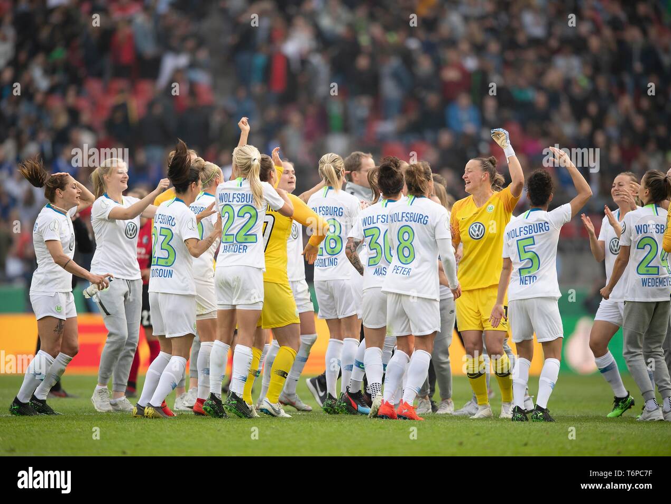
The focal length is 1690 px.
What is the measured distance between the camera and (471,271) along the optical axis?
1703 centimetres

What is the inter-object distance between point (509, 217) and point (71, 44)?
26.2 m

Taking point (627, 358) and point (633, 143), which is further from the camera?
point (633, 143)

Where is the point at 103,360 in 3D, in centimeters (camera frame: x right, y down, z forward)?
(-246, 116, 1795)

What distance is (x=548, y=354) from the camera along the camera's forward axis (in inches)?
620

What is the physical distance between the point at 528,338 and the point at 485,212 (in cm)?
161

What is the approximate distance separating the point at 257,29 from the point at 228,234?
88.3ft

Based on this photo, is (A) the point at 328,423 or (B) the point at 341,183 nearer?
(A) the point at 328,423

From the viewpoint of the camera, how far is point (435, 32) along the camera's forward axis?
4334cm

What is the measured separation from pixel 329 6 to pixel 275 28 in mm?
2245

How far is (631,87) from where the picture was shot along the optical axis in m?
41.6

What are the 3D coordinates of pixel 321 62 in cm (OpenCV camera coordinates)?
(-36, -474, 4219)

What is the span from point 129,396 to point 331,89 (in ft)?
63.8

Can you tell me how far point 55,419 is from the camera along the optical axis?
53.8 ft

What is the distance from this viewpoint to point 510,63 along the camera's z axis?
42346 mm

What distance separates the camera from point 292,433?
14.1m

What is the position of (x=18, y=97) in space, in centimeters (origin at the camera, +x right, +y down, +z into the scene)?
(-751, -367, 4003)

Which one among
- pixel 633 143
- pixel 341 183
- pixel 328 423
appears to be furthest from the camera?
pixel 633 143

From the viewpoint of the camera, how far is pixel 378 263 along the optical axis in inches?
661

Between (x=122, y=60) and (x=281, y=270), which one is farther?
(x=122, y=60)

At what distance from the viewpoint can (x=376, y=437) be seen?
13578 millimetres

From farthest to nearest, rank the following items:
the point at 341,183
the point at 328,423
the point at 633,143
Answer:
1. the point at 633,143
2. the point at 341,183
3. the point at 328,423
